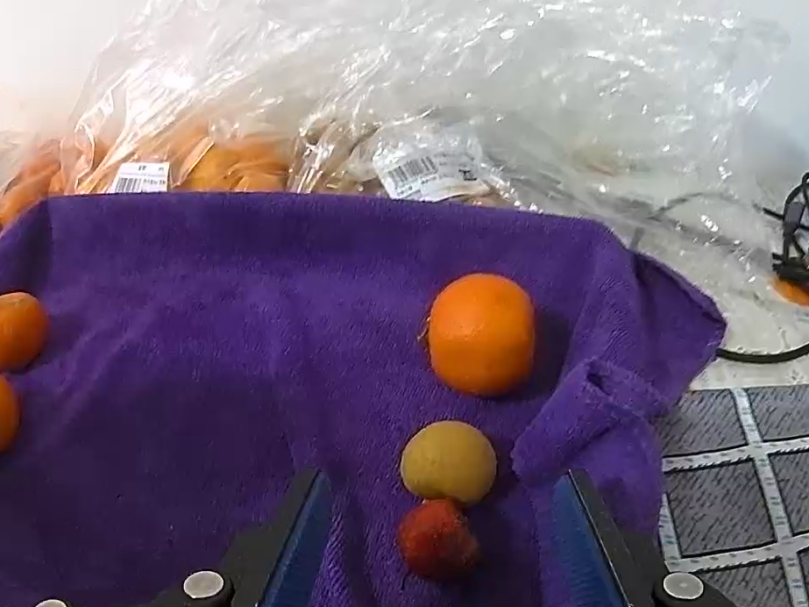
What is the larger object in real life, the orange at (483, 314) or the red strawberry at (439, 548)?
The orange.
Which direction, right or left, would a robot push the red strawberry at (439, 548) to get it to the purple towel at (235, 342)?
Left.
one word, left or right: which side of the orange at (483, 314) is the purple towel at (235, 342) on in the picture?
Left.
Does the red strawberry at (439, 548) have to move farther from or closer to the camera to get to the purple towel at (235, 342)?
Farther.
